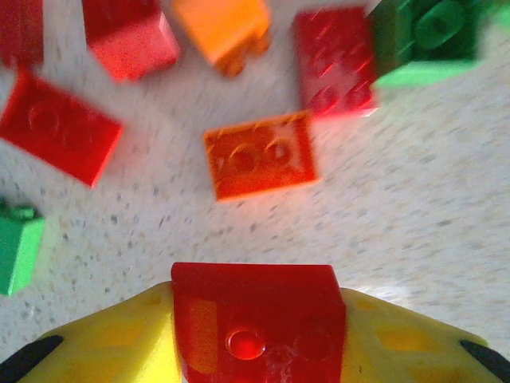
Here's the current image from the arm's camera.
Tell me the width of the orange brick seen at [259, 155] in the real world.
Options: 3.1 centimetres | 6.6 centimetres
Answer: 3.1 centimetres
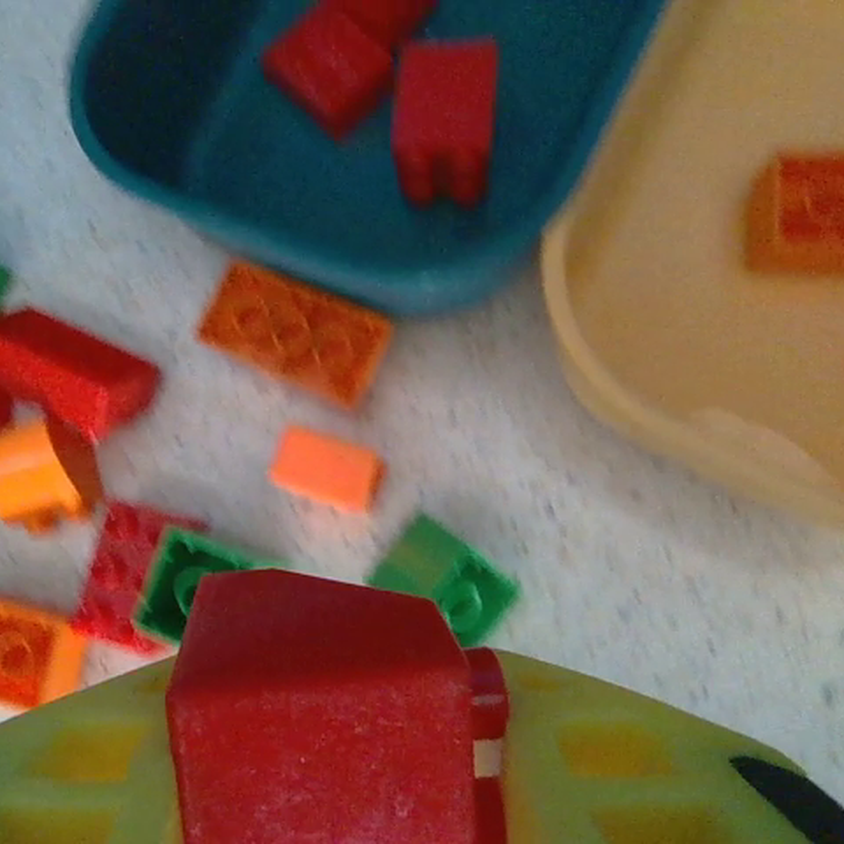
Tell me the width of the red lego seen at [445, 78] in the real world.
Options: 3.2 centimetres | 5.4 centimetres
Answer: 3.2 centimetres
